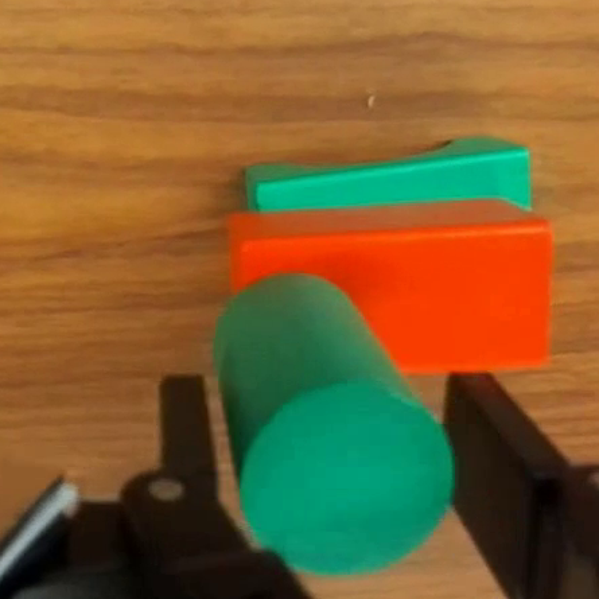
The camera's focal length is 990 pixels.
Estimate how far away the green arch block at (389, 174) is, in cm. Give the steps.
Physical span ≈ 6.3 cm
Opposite edges: (244, 175), (530, 174)
Span in the image = √((530 - 244)² + (175 - 174)²) = 286 px
Distance from the camera = focal length × physical span / span in the image = 990 × 6.3 / 286 = 21.8 cm
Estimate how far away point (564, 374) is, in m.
0.256
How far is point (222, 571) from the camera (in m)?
0.101
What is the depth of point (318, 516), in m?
0.145
